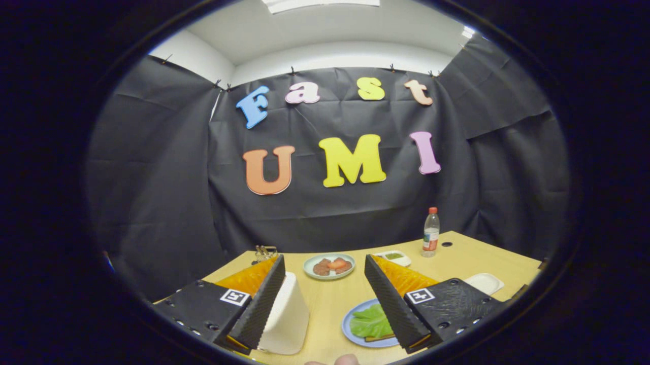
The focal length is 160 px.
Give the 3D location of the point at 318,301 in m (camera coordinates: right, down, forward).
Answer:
(-0.032, 0.369, 0.339)

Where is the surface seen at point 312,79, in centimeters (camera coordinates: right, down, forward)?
(-12.0, -83.5, 88.1)

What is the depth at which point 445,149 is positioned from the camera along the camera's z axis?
82.4cm

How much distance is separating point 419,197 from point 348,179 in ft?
1.417

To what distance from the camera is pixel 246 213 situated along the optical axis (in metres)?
0.812

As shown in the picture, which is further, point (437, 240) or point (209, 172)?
point (209, 172)

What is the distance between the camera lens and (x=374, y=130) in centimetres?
87.0

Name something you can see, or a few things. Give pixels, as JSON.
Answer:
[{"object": "toaster", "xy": [285, 314]}]

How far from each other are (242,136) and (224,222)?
23.85 inches

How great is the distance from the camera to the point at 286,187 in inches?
33.52

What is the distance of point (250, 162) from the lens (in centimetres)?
84.8

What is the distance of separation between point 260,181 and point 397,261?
2.628ft

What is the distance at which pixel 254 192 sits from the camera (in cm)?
83.8

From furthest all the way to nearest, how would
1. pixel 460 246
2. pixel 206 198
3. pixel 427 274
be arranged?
pixel 206 198, pixel 460 246, pixel 427 274

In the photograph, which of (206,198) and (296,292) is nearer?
(296,292)

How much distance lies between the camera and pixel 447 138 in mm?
814

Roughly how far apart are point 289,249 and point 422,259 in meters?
0.670

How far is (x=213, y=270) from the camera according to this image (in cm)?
59.9
